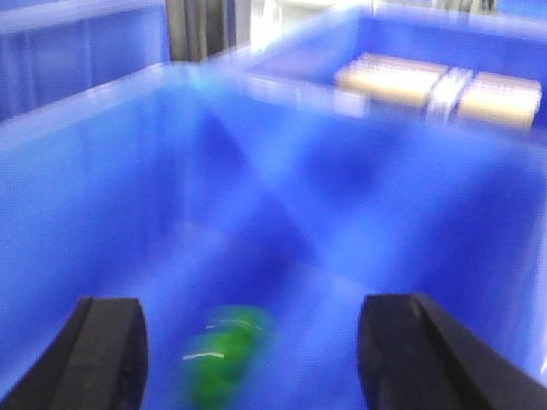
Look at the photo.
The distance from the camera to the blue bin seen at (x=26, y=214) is 34.9cm.
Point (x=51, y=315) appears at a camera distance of 39.9cm.
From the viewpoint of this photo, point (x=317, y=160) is 44.1cm away.
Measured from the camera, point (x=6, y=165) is 32.9cm away.
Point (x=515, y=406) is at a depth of 7.8cm.
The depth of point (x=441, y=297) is 47.4cm.
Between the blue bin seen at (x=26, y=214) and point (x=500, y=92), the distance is 61.0cm.
